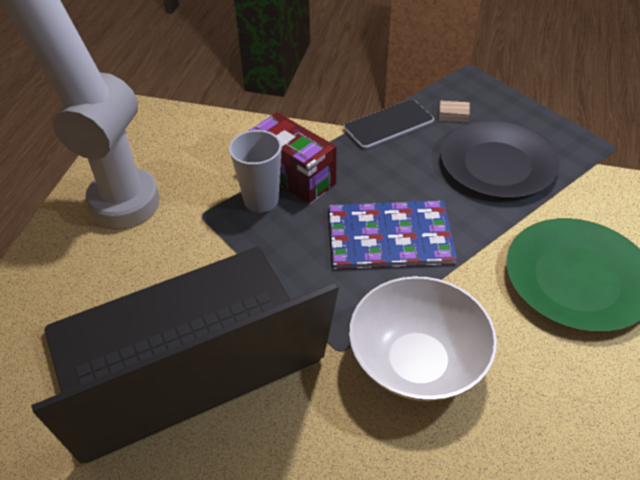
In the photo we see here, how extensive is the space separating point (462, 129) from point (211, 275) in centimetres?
50.4

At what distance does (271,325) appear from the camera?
706 mm

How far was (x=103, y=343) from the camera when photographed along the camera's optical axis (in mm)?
886

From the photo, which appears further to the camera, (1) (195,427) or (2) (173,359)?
(1) (195,427)

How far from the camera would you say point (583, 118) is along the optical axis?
8.385 ft

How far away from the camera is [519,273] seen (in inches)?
37.48

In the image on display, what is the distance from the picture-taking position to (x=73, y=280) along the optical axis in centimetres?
97.6

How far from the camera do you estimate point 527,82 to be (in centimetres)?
271.5

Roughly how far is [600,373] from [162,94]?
7.266 feet

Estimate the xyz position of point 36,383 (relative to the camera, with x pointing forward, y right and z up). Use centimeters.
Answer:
(86.4, -36.0, -18.2)

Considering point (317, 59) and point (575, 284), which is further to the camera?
point (317, 59)

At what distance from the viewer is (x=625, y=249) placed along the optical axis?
0.98 meters

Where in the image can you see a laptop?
(186, 367)

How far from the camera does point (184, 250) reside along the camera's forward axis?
3.315 ft

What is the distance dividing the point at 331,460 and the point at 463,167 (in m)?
0.54

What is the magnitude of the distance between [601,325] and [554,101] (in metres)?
1.93

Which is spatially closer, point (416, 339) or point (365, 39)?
point (416, 339)

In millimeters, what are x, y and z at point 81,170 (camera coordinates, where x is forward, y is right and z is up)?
(1134, -397, 116)
